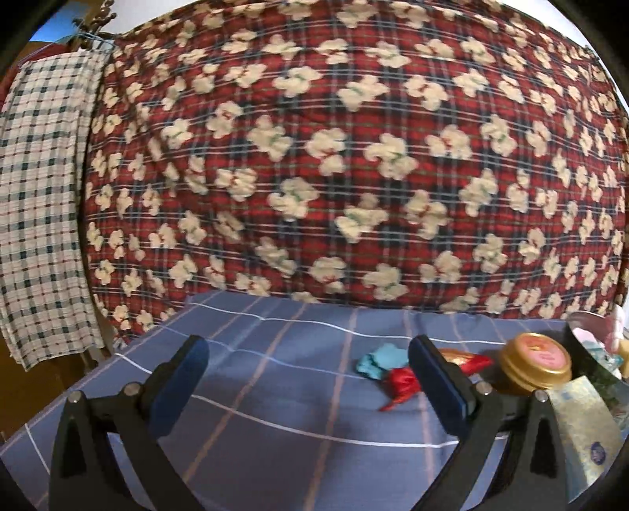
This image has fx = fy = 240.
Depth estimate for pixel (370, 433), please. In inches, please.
Approximately 6.7 in.
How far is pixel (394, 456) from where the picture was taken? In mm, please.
Its depth is about 143 mm.
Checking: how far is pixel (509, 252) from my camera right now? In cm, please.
It's about 32.0 cm away.
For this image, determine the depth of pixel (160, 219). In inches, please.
Somewhere near 18.8 in.
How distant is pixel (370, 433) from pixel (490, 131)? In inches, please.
17.8 in
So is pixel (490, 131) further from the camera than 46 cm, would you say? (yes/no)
no
